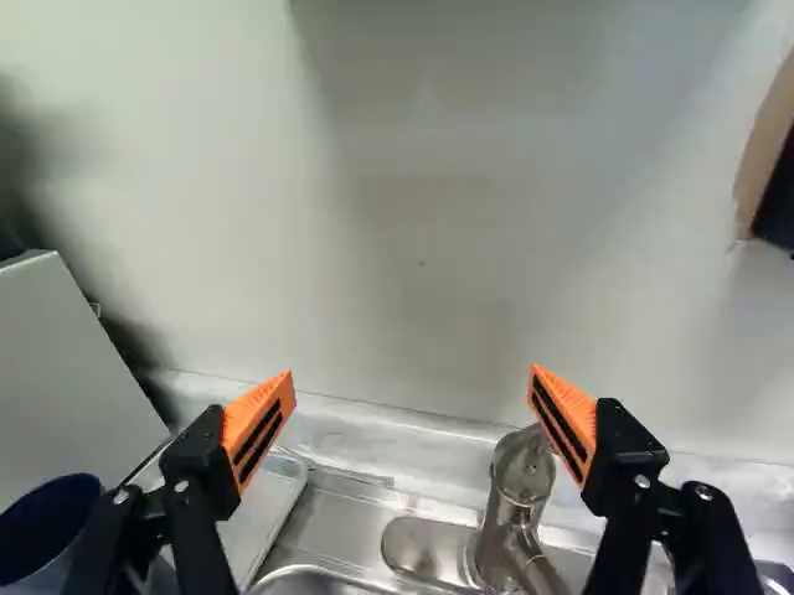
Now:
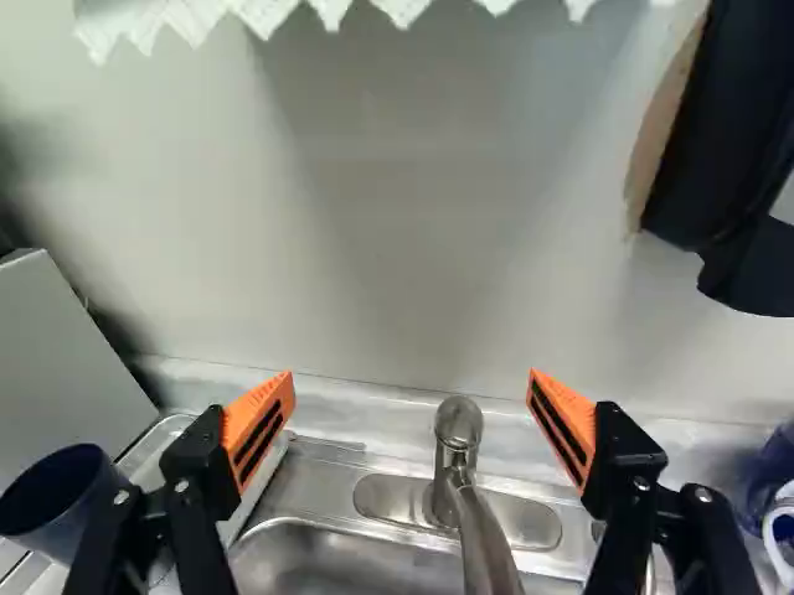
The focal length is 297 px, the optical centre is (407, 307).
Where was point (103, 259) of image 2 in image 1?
[120, 264]
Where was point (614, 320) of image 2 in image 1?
[706, 345]
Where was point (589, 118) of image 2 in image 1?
[698, 100]
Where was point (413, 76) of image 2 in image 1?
[483, 50]
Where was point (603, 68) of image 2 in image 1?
[718, 42]
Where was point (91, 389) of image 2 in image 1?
[96, 406]
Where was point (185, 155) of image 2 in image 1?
[213, 149]
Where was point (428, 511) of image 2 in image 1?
[472, 567]
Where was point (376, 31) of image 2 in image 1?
out of view
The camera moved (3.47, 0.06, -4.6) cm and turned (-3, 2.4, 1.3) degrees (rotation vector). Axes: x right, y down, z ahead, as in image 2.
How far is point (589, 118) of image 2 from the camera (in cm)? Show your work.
Match in image 1: (698, 100)
Lens distortion: too large to triangulate
Depth by eye ~ 23.1 cm
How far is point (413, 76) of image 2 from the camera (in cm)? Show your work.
Match in image 1: (483, 50)
Lens distortion: small
Corrected for the turn = (483, 50) rotated by (3, -2.4, -1.3) degrees = (467, 23)
Disparity in x = 467 - 413 = 54 px
Pixels from centre = 467 - 407 = 60 px
Depth = (focal length * move right - pixels from centre * move ahead) / disparity = (297 * 3.47 - 60 * (-4.6)) / 54 = (1030.59 - (-276)) / 54 = 1306.59 / 54 = 24.2 cm
